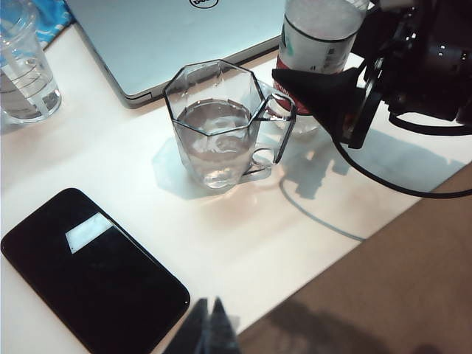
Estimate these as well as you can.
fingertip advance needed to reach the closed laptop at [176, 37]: 38.7 cm
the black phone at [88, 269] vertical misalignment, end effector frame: down 12.6 cm
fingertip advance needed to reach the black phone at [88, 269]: 14.5 cm
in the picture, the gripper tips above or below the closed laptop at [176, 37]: below
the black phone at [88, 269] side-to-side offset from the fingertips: left 12.1 cm
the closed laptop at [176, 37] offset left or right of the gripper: left 7.6 cm
